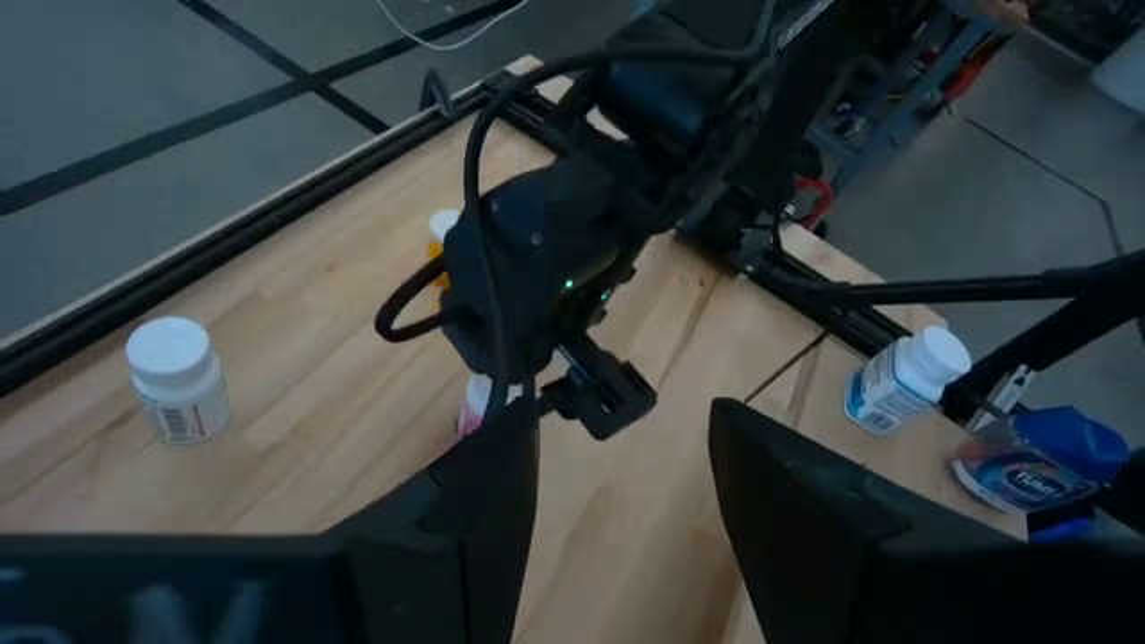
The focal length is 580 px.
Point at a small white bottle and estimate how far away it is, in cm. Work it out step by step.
Position in the image: (897, 385)
Endpoints: (853, 421), (956, 338)
Size in pixels = √((956 − 853)² + (421 − 338)²) = 132 px
Real size ≈ 9.4 cm
Depth = focal length × real size ÷ size in pixels = 580 × 9.4 ÷ 132 = 41.3 cm
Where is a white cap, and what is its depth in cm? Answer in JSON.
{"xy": [169, 342], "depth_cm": 36.4}
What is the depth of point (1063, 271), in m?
0.601
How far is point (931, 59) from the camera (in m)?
2.342
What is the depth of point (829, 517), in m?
0.066
